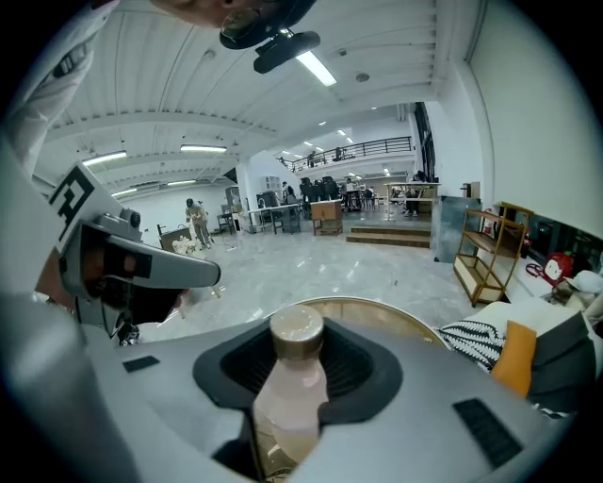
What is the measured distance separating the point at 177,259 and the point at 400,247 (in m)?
2.462

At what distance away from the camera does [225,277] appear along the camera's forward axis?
5.743 feet

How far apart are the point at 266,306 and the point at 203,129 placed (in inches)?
147.48

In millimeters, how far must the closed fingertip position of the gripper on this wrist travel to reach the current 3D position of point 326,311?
431

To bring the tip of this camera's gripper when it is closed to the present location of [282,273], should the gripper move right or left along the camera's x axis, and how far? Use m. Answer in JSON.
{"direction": "left", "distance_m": 0.244}

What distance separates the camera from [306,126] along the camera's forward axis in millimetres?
2754

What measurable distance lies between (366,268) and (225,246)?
129.88 inches

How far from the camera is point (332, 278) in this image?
1.446 meters

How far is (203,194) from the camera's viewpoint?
486.8cm

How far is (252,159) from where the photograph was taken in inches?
169.72

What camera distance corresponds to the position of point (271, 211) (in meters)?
3.980

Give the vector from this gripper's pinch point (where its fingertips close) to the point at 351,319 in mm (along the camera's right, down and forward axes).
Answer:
(179, 201, 346)

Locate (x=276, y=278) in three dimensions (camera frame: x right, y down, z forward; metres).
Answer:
(-0.300, 0.366, 1.589)

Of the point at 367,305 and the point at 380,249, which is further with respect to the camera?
the point at 380,249

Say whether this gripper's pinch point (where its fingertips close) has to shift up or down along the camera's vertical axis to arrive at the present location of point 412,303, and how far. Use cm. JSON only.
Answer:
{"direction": "down", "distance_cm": 38.6}

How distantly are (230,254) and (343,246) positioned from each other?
218.7 centimetres

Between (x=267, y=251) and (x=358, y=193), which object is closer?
(x=267, y=251)

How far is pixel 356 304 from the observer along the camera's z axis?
467 millimetres

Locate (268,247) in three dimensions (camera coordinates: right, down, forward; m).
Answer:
(-0.699, 0.019, 2.816)

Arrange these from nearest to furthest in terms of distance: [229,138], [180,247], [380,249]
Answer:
1. [180,247]
2. [380,249]
3. [229,138]

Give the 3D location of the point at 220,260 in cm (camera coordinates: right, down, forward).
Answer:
(-150.4, 25.9, 240.1)

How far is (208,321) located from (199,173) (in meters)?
5.800

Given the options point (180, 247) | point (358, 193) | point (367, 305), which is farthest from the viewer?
point (358, 193)

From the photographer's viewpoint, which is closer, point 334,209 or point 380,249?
point 380,249

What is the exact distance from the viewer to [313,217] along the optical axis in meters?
3.090

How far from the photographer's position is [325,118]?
2466 millimetres

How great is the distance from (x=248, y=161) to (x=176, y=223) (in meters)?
3.537
